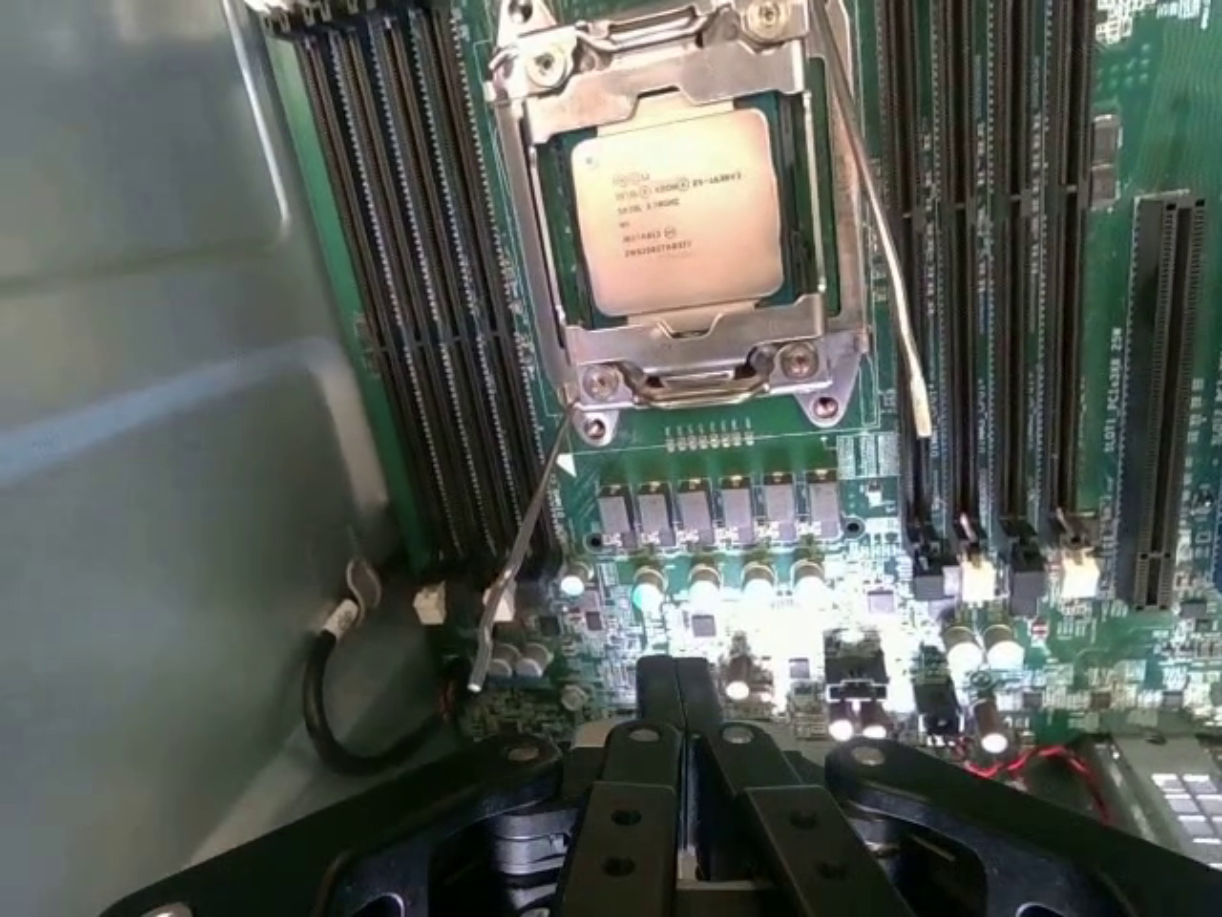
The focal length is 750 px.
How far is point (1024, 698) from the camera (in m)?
0.192
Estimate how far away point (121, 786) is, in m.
0.130
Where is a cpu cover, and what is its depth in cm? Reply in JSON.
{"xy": [697, 331], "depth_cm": 16.9}
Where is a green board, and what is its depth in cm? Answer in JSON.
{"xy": [764, 478], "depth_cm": 18.2}
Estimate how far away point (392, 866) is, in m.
0.083
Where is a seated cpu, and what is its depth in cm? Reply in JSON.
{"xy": [674, 207], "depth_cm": 15.9}
